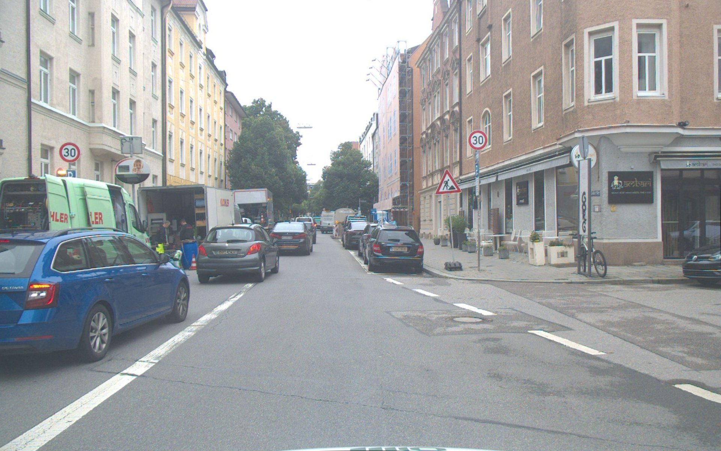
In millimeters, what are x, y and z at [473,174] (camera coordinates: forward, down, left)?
(32948, -2457, -5828)

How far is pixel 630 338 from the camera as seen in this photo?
8.10 metres

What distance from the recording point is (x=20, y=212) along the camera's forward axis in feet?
43.8

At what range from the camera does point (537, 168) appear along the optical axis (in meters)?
22.7

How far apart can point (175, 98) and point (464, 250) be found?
2804 centimetres

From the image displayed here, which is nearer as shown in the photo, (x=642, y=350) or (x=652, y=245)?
(x=642, y=350)

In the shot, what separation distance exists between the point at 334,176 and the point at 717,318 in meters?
71.2

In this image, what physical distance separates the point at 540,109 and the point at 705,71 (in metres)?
6.54

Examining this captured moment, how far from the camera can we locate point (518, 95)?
25734 millimetres

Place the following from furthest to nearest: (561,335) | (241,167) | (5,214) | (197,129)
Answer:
(241,167) > (197,129) > (5,214) > (561,335)

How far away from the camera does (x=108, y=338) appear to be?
6756 mm

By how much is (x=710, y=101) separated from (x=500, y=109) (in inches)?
439

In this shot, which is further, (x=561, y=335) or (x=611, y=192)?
(x=611, y=192)

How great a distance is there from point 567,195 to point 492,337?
1465cm

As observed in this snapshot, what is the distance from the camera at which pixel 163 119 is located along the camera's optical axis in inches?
1664

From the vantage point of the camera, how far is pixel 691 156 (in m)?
17.8

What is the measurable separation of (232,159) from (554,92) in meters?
47.7

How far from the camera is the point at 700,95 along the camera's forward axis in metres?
18.1

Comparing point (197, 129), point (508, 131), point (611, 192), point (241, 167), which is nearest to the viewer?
point (611, 192)

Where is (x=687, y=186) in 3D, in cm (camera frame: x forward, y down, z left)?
(2267, -126, -1199)

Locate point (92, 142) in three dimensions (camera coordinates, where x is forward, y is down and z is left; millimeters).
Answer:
(29084, -3626, 13142)

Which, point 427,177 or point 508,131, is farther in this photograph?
point 427,177

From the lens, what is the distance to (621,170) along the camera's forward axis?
18.0 metres
